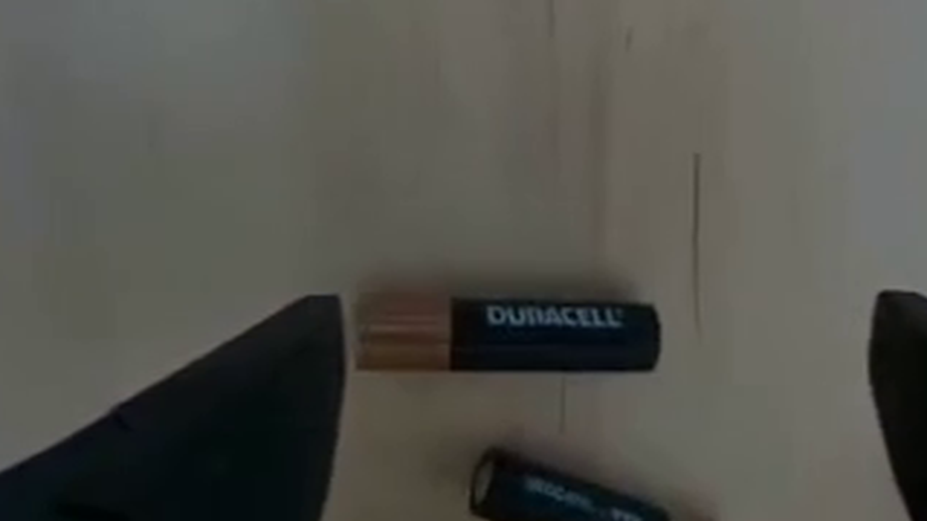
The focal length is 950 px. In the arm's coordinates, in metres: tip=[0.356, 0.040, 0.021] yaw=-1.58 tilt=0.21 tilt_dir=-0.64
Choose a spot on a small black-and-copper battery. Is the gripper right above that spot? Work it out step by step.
Small black-and-copper battery: pixel (531, 499)
Where the gripper would land: (545, 261)
Gap right in the image ≈ -0.003 m
Gap up in the image ≈ -0.035 m
Image right, in the arm's axes = (cos(yaw), sin(yaw)) = (cos(-1.58), sin(-1.58)) = (-0.009, -1.000)
Image up, in the arm's axes = (-sin(yaw), cos(yaw)) = (1.000, -0.009)
Move = gap right × image right + gap up × image up = -0.003 × (-0.009, -1.000) + (-0.035) × (1.000, -0.009) = (-0.035, 0.003) m
Target = tip + move = (0.356, 0.040) + (-0.035, 0.003) = (0.321, 0.043) m
Length of the move = √((-0.035)² + 0.003²) = 0.035 m
Lined up (within 0.02 m)? 0.035 ≥ 0.02, so no
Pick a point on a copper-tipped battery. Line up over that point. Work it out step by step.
Copper-tipped battery: pixel (427, 334)
Where the gripper would land: (545, 261)
Gap right in the image ≈ -0.017 m
Gap up in the image ≈ -0.008 m
Image right, in the arm's axes = (cos(yaw), sin(yaw)) = (cos(-1.58), sin(-1.58)) = (-0.009, -1.000)
Image up, in the arm's axes = (-sin(yaw), cos(yaw)) = (1.000, -0.009)
Move = gap right × image right + gap up × image up = -0.017 × (-0.009, -1.000) + (-0.008) × (1.000, -0.009) = (-0.008, 0.017) m
Target = tip + move = (0.356, 0.040) + (-0.008, 0.017) = (0.348, 0.057) m
Length of the move = √((-0.008)² + 0.017²) = 0.019 m
Lined up before moving (within 0.02 m)? 0.019 < 0.02, so yes
